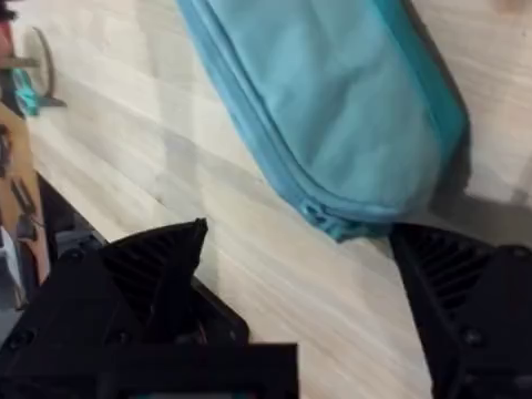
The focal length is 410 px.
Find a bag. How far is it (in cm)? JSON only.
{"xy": [348, 112], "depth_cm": 18.0}
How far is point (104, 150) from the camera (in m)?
0.533
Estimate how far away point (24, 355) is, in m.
0.105
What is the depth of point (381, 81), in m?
0.184
